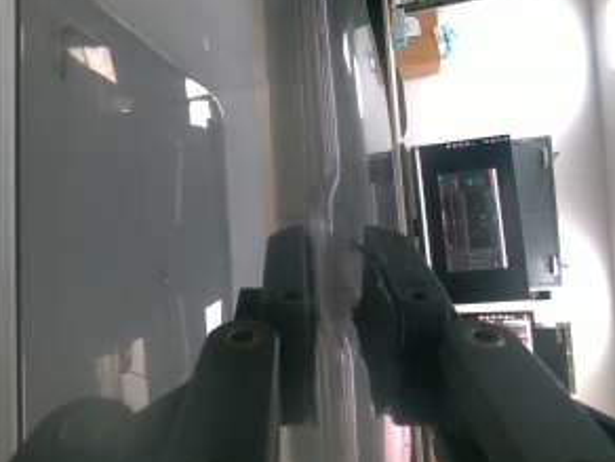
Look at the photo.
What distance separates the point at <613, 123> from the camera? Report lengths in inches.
142.1 in
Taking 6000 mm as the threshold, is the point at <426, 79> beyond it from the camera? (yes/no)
no
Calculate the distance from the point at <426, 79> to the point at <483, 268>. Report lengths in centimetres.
276.5 cm
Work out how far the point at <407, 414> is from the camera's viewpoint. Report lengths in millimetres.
77 mm
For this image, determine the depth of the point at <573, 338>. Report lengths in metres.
3.765 m
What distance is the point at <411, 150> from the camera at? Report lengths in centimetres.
176.6 cm
